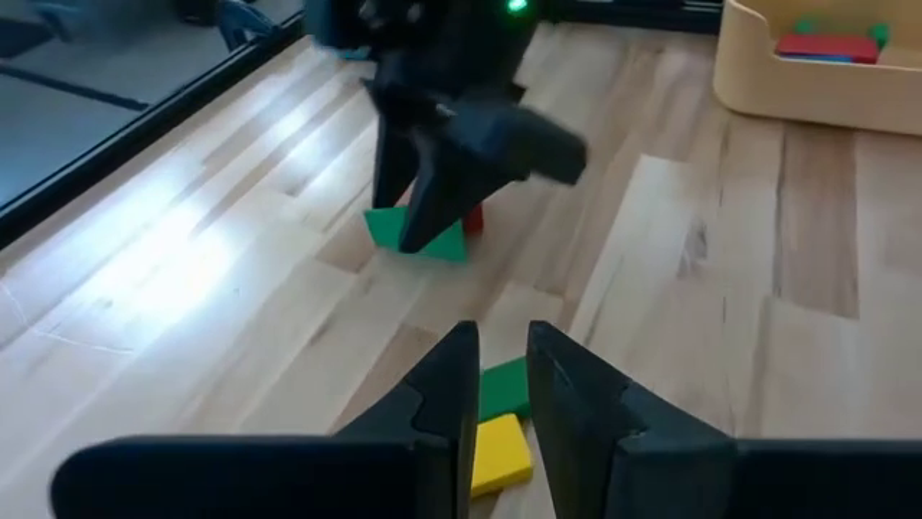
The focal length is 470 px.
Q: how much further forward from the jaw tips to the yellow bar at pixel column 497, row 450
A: Something like 0.064 metres.
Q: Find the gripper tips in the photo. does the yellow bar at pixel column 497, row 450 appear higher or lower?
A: The yellow bar at pixel column 497, row 450 is lower in the photo.
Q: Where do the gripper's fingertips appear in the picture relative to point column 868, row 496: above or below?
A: In the picture, the gripper's fingertips are above point column 868, row 496.
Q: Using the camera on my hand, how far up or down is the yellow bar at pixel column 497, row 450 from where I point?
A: Offset is 0.088 metres down.
